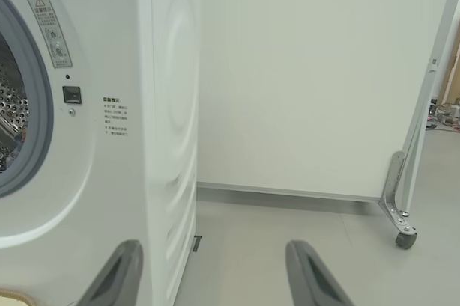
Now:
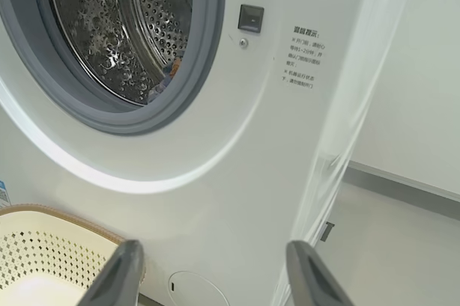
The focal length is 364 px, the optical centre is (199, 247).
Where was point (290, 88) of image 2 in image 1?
[113, 138]
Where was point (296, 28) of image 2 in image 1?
[104, 98]
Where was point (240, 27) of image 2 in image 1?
[66, 101]
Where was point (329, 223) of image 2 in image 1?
[196, 236]
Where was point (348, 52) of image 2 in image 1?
[144, 109]
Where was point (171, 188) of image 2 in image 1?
[43, 233]
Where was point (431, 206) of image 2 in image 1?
[274, 204]
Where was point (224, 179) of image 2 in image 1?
[85, 215]
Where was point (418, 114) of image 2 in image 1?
[239, 136]
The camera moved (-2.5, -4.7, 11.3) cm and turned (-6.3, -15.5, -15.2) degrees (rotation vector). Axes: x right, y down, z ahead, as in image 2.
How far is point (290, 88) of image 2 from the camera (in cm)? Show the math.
Match in image 1: (113, 138)
Lens distortion: small
Without the rotation = (113, 138) rotated by (6.3, 15.5, 15.2) degrees = (248, 89)
Disparity in x = 248 − 290 = -42 px
Pixels from centre = 248 − 199 = 49 px
Depth = (focal length × move right − pixels from centre × move ahead) / disparity = (364 × (-2.5) − 49 × 11.3) / (-42) = (-910 − 553.7) / (-42) = -1463.7 / (-42) = 34.9 cm
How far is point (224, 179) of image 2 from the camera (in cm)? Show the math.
Match in image 1: (85, 215)
Lens distortion: small
Without the rotation = (85, 215) rotated by (6.3, 15.5, 15.2) degrees = (202, 161)
Disparity in x = 202 − 224 = -22 px
Pixels from centre = 202 − 199 = 3 px
Depth = (focal length × move right − pixels from centre × move ahead) / disparity = (364 × (-2.5) − 3 × 11.3) / (-22) = (-910 − 33.9) / (-22) = -943.9 / (-22) = 42.9 cm
